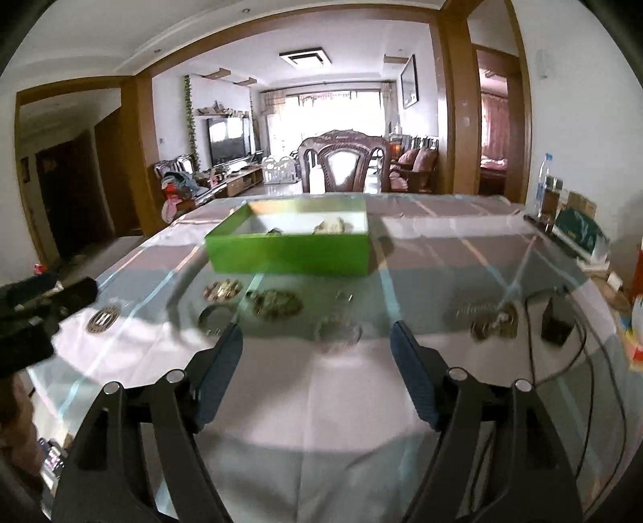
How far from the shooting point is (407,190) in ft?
8.292

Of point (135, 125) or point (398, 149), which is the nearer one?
point (135, 125)

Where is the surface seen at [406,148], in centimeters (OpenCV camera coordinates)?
(157.3, -201.5, 389.8)

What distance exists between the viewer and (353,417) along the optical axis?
0.625 ft

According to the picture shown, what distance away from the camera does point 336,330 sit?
29.3cm

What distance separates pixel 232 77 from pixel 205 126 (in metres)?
1.324

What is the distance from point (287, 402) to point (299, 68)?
5.431m

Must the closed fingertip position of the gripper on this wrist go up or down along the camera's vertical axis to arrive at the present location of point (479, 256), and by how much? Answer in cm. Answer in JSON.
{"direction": "up", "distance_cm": 4.6}

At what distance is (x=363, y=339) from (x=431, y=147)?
2.952 metres

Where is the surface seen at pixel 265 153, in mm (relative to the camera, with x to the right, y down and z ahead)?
(-1324, -2726, 5761)

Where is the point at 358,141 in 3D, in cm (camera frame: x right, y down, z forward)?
(18.7, -56.1, 105.2)

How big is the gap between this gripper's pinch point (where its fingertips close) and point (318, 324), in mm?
180

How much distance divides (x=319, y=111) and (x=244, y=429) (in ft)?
20.855

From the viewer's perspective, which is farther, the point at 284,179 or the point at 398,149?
the point at 284,179

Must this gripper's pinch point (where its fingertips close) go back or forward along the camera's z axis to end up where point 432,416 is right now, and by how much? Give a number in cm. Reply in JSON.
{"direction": "back", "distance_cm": 7.0}

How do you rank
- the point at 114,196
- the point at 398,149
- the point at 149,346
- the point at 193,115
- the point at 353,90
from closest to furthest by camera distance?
the point at 149,346
the point at 114,196
the point at 193,115
the point at 398,149
the point at 353,90

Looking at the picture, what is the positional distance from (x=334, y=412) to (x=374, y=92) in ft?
20.979

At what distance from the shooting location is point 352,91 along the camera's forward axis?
491.7cm

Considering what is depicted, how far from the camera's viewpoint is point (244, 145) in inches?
197.13

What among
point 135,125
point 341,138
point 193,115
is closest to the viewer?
point 341,138

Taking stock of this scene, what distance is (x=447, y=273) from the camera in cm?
37.7

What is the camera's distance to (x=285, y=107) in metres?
5.295

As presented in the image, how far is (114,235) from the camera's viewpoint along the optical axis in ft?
10.452

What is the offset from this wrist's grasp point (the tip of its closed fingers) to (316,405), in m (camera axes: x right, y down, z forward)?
(-0.002, 0.098, 0.076)

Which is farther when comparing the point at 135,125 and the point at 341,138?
the point at 135,125

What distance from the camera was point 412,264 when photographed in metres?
0.409

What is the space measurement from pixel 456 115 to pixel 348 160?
149.7 centimetres
